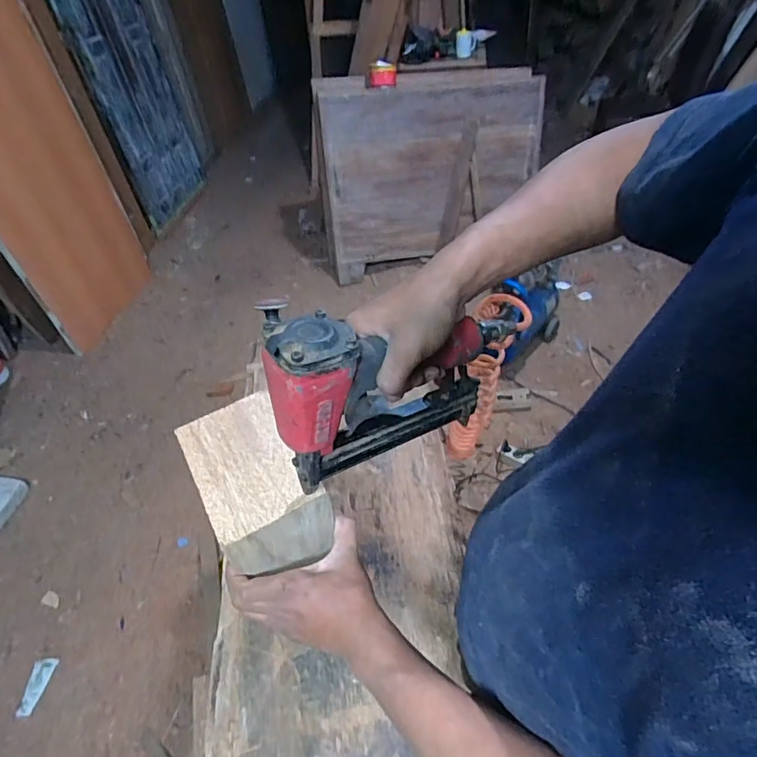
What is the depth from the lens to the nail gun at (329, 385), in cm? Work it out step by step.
Edges: (262, 328), (518, 329)
Actual span parallel to the image plane ≈ 22.6 cm
Span in pixels = √((518 - 262)² + (329 - 328)²) = 256 px
Focal length ≈ 500 px
Depth = focal length · actual span / span in pixels = 500 · 22.6 / 256 = 44.1 cm
